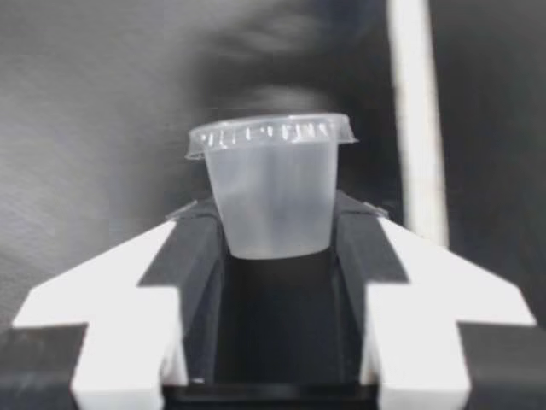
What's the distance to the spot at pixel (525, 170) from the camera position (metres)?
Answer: 0.156
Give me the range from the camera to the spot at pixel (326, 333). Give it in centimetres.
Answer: 15.0
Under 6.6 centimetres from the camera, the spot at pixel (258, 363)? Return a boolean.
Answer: false
